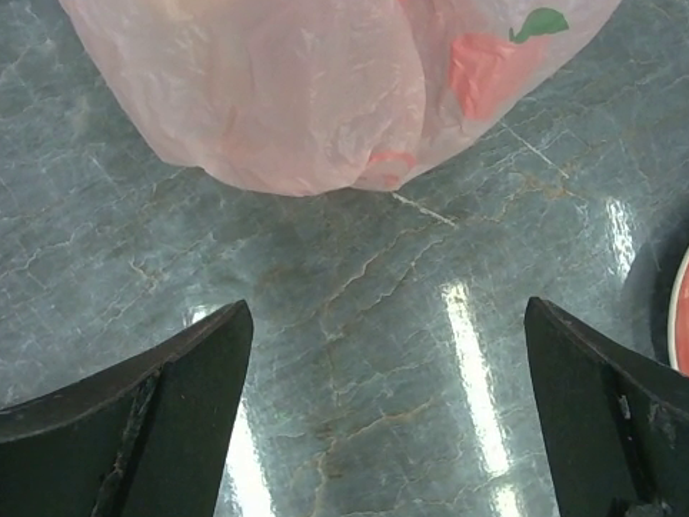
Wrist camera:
Find the real distance, not the image one, between point (568, 3) and point (210, 80). [centimetres]
Answer: 18.1
Estimate the distance between the camera and point (568, 3). [centimetres]
Answer: 27.1
Would point (210, 80) be farther from the viewpoint than point (502, 346)? True or false?
Answer: False
